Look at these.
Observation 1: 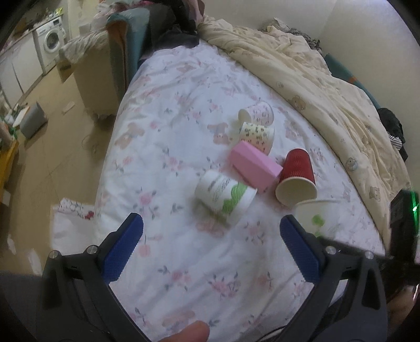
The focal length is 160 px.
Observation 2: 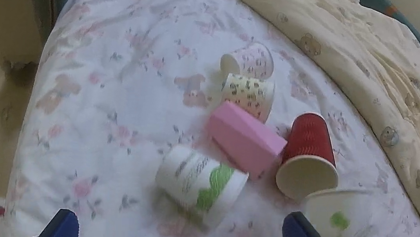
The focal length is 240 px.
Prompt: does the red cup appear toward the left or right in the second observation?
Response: Right

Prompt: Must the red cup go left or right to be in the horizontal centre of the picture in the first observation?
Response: Left

